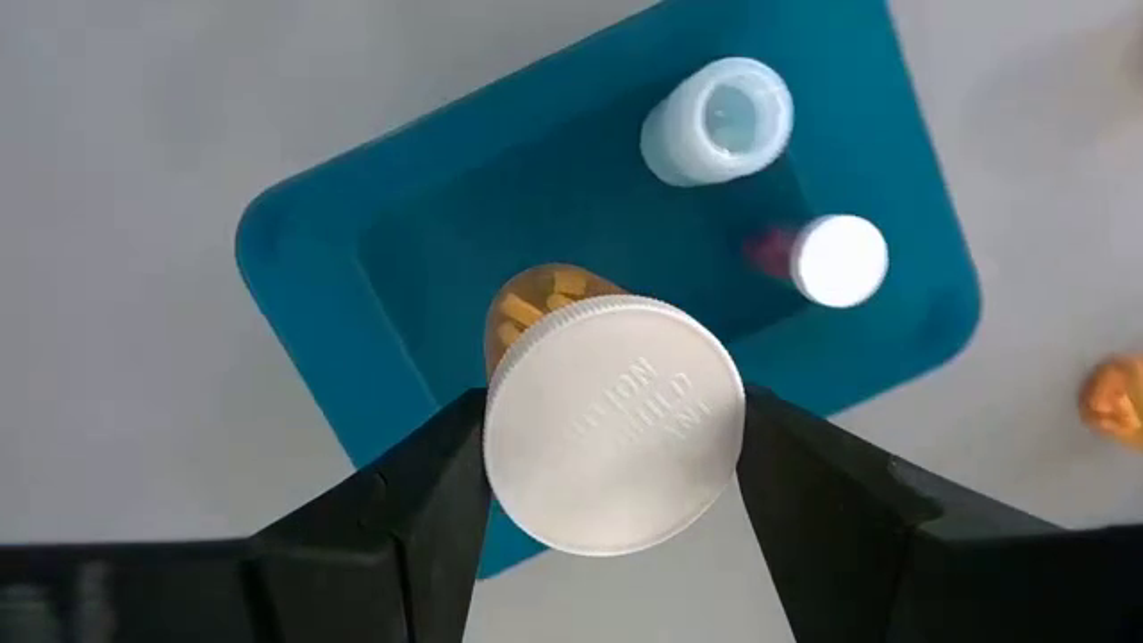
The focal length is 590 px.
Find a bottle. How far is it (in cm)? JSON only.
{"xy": [720, 125], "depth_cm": 16.1}
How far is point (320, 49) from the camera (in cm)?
20.5
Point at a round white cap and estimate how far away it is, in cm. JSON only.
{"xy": [617, 399], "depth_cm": 10.0}
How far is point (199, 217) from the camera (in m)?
0.213
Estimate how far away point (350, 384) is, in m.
0.177
